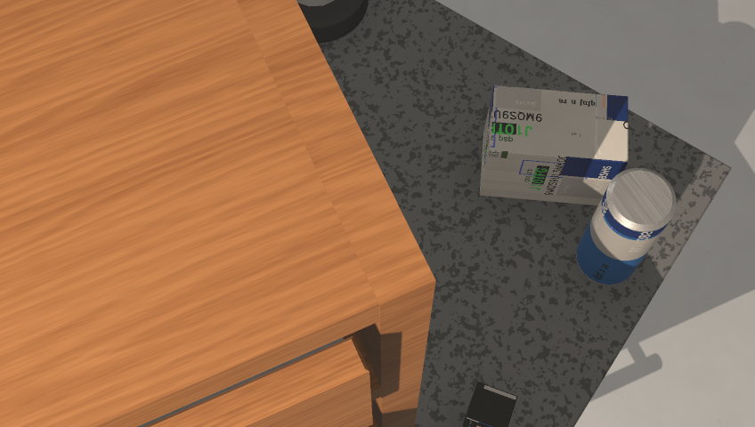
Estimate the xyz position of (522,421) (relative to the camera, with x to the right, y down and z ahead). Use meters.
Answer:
(0.120, 0.172, 0.810)

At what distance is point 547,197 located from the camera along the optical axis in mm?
876

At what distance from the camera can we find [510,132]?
810mm

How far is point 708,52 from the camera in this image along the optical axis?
1692 millimetres

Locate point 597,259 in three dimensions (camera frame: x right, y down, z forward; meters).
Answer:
(0.183, 0.038, 0.812)

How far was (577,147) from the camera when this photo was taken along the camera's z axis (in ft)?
2.638

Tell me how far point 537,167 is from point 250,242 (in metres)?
0.569

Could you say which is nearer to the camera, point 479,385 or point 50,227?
point 50,227

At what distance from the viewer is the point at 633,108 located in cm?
165.1

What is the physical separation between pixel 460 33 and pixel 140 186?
70.2cm

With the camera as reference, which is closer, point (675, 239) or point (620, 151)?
point (620, 151)

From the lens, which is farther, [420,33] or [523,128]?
[420,33]

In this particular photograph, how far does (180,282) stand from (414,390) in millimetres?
156

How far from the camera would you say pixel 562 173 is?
828 millimetres

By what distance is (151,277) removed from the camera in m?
0.279

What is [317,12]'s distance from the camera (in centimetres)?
92.4

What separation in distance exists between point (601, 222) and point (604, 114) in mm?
103
